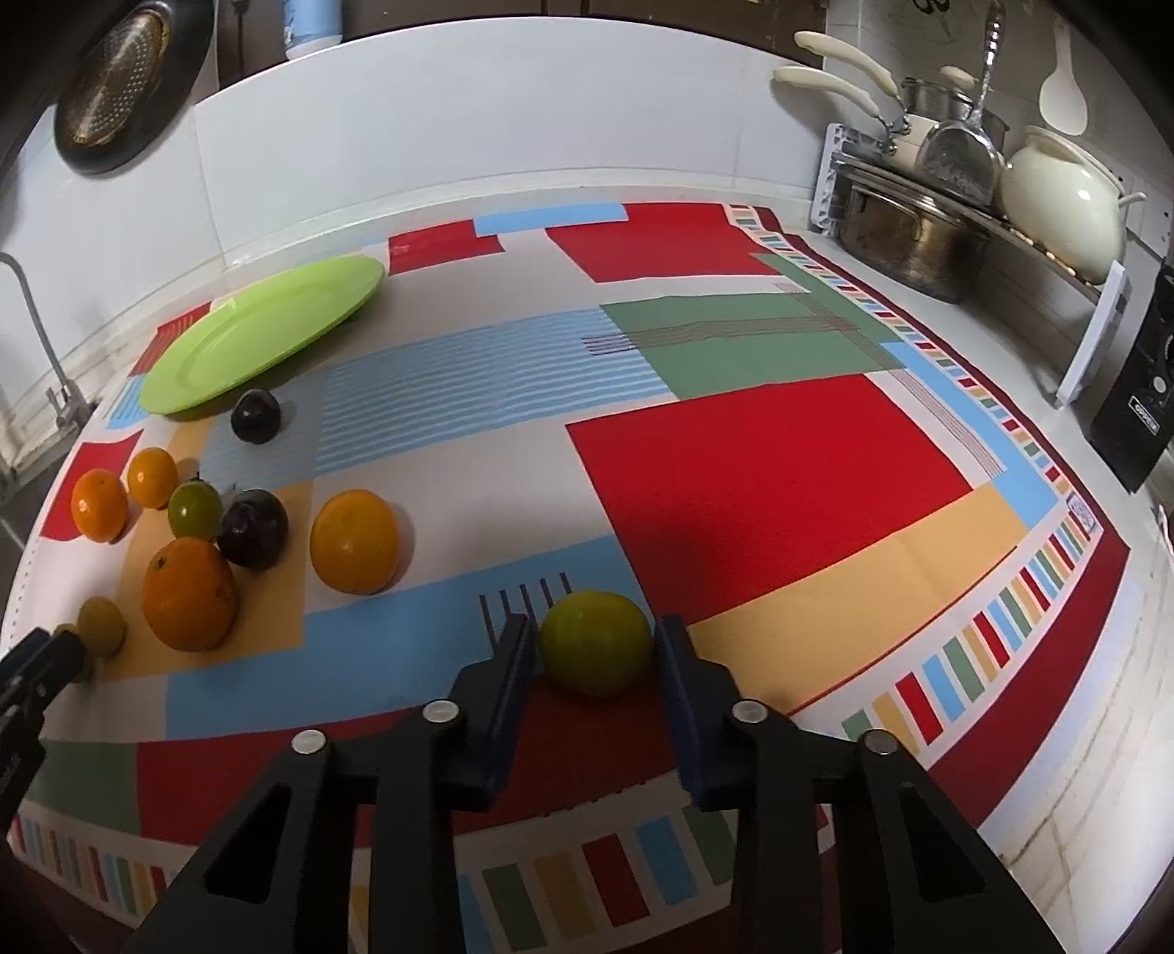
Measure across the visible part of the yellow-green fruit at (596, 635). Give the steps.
True size: about 2.8 cm
Opposite edges: (596, 589), (596, 698)
Size in the image = 698 - 589 = 109 px
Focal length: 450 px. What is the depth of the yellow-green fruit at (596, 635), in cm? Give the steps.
Distance = focal length * true size / size in the image = 450 * 2.8 / 109 = 11.6 cm
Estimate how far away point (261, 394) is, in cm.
17.4
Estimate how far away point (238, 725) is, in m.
0.098
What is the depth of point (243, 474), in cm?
16.8
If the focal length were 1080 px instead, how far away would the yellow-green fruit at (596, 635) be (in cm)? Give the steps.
Distance = focal length * true size / size in the image = 1080 * 2.8 / 109 = 27.7 cm
